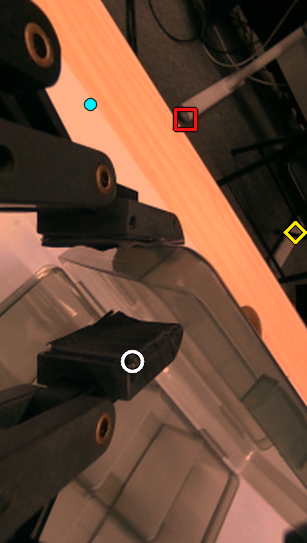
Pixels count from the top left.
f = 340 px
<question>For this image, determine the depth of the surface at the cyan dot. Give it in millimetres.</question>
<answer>254</answer>
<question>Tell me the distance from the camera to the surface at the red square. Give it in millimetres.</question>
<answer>1286</answer>
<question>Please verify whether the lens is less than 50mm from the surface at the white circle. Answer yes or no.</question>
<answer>No.</answer>
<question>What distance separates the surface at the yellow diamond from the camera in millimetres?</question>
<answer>1599</answer>
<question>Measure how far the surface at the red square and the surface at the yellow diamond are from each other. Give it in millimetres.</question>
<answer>755</answer>
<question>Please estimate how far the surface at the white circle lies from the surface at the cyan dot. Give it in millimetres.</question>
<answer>234</answer>
